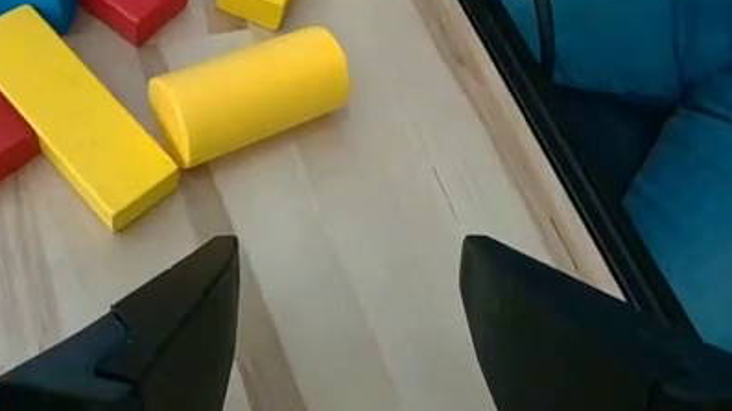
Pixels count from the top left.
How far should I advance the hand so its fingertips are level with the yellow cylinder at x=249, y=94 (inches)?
3.2 inches
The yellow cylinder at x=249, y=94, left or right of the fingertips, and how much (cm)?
2.4 centimetres left
